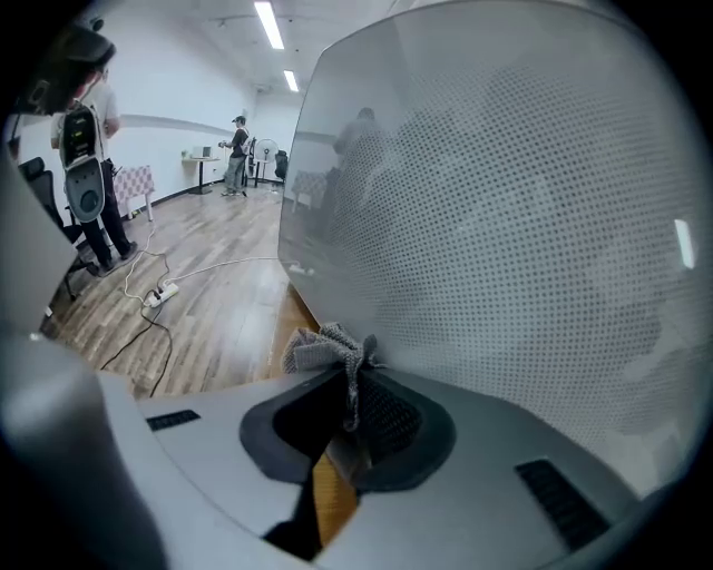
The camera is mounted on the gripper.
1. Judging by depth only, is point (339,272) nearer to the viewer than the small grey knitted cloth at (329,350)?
No.
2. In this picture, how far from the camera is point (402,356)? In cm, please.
10.1 centimeters.
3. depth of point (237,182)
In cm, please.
352.5 centimeters.
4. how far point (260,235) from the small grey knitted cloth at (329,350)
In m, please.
2.188 meters.
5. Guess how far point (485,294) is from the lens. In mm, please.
65 millimeters.
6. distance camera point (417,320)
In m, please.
0.094 meters.
